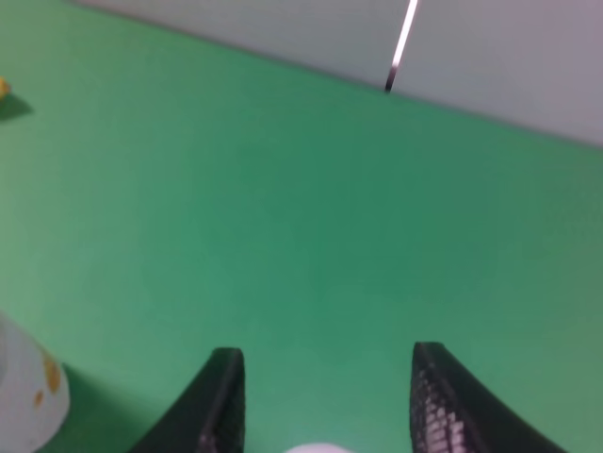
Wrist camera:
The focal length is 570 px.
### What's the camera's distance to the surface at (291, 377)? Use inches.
approximately 10.5 in

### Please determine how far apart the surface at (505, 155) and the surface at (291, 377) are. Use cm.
approximately 20.7 cm

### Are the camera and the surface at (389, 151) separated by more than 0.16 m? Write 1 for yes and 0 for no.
1

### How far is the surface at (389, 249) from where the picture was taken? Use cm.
approximately 31.7 cm

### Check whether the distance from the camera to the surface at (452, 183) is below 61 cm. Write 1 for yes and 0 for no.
1

